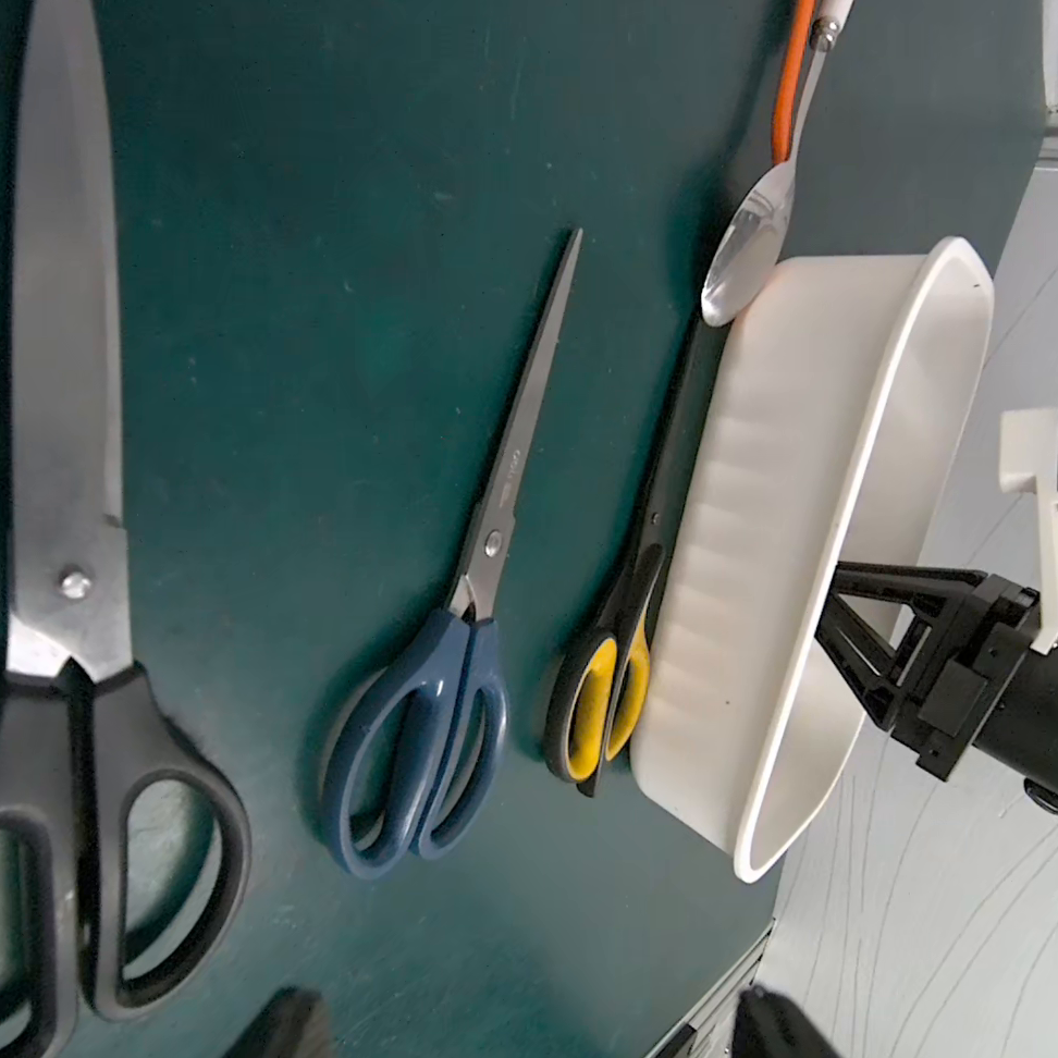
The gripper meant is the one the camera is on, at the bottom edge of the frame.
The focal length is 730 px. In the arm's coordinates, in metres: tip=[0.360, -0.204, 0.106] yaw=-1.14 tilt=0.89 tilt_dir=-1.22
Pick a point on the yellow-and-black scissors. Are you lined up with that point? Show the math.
Yellow-and-black scissors: at (606, 666)
Where the gripper would land if lowered vertically: (192, 753)
Error right in the picture ≈ 0.141 m
Error up in the picture ≈ -0.054 m (measured in the arm's xy plane; from this camera angle, the point appears above the landing spot)
Picture right, in the arm's axes = (cos(yaw), sin(yaw)) = (cos(-1.14), sin(-1.14)) = (0.418, -0.909)
Picture up, in the arm's axes = (-sin(yaw), cos(yaw)) = (0.909, 0.418)
Move = error right · picture right + error up · picture up = 0.141 · (0.418, -0.909) + (-0.054) · (0.909, 0.418) = (0.010, -0.151) m
Target = tip + move = (0.360, -0.204) + (0.010, -0.151) = (0.370, -0.355) m
Length of the move = √(0.010² + (-0.151)²) = 0.151 m
Lined up (within 0.02 m)? 0.151 ≥ 0.02, so no
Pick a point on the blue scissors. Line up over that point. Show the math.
Blue scissors: at (440, 689)
Where the gripper would land if lowered vertically: (192, 753)
Error right in the picture ≈ 0.061 m
Error up in the picture ≈ -0.019 m (measured in the arm's xy plane; from this camera angle, the point appears above the landing spot)
Picture right, in the arm's axes = (cos(yaw), sin(yaw)) = (cos(-1.14), sin(-1.14)) = (0.418, -0.909)
Picture up, in the arm's axes = (-sin(yaw), cos(yaw)) = (0.909, 0.418)
Move = error right · picture right + error up · picture up = 0.061 · (0.418, -0.909) + (-0.019) · (0.909, 0.418) = (0.008, -0.063) m
Target = tip + move = (0.360, -0.204) + (0.008, -0.063) = (0.368, -0.267) m
Length of the move = √(0.008² + (-0.063)²) = 0.064 m
Already lined up (within 0.02 m)? 0.064 ≥ 0.02, so no
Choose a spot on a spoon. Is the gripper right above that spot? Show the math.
Spoon: at (752, 241)
Where the gripper would land if lowered vertically: (192, 753)
Error right in the picture ≈ 0.212 m
Error up in the picture ≈ 0.070 m
Picture right, in the arm's axes = (cos(yaw), sin(yaw)) = (cos(-1.14), sin(-1.14)) = (0.418, -0.909)
Picture up, in the arm's axes = (-sin(yaw), cos(yaw)) = (0.909, 0.418)
Move = error right · picture right + error up · picture up = 0.212 · (0.418, -0.909) + 0.070 · (0.909, 0.418) = (0.152, -0.163) m
Target = tip + move = (0.360, -0.204) + (0.152, -0.163) = (0.512, -0.367) m
Length of the move = √(0.152² + (-0.163)²) = 0.223 m
Lined up (within 0.02 m)? 0.223 ≥ 0.02, so no
